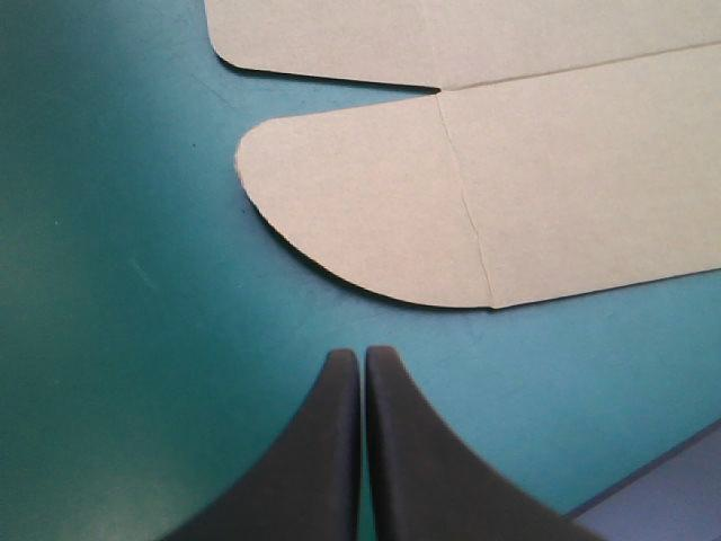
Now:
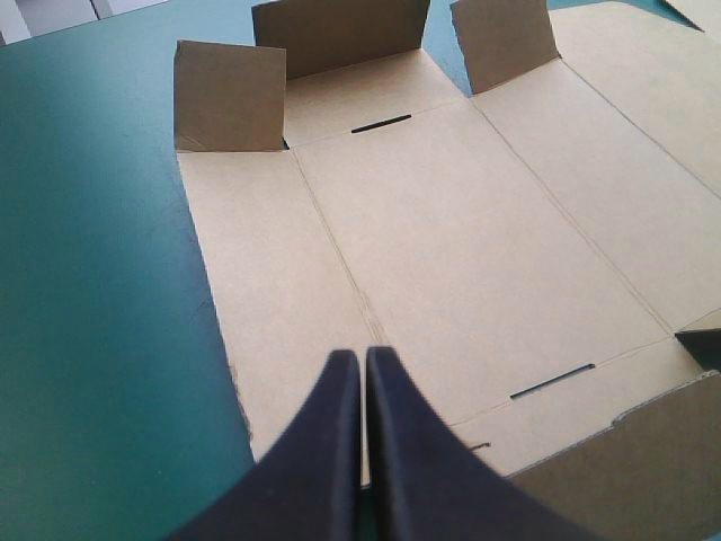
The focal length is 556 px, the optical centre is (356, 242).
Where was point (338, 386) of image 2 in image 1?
on the gripper
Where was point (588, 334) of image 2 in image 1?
[677, 42]
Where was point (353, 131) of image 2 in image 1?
out of view
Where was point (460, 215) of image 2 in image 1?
out of view
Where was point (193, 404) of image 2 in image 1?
[101, 138]
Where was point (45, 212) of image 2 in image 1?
out of view
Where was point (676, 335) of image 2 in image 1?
out of view
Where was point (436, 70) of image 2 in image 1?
out of view
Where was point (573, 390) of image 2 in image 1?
[649, 119]
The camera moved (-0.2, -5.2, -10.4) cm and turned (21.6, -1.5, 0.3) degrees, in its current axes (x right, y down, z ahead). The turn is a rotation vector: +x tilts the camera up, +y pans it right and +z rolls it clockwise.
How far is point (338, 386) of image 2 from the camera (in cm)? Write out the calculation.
Same point in image 1: it moves with the camera, so can't triangulate
Depth ≈ 9.7 cm
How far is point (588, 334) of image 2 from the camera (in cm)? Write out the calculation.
Same point in image 1: (677, 42)
Lens distortion: small
With the camera's turn undone = (677, 42) rotated by (-21.6, 1.5, -0.3) degrees = (676, 257)
Shift in x = 676 - 588 = 88 px
Pixels from centre = 676 - 356 = 320 px
Depth = (focal length * move right - pixels from centre * move ahead) / shift = (556 * (-0.2) - 320 * (-10.4)) / 88 = (-111.2 - (-3328)) / 88 = 3216.8 / 88 = 36.6 cm
